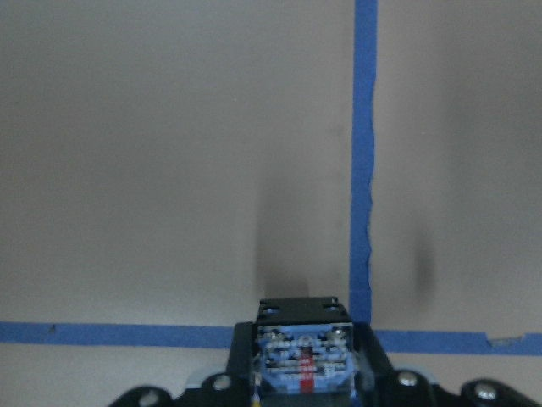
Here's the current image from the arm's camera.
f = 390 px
Tell me the distance between the camera and the surface at (358, 201). (Unit: inches) Just the number.
6.7

Work out how far the surface at (10, 315) is from the surface at (358, 201). (Unit: inches) Just the number.
6.6

camera to the surface at (166, 280) distance pls
(Unit: inches) Just the number.
6.9

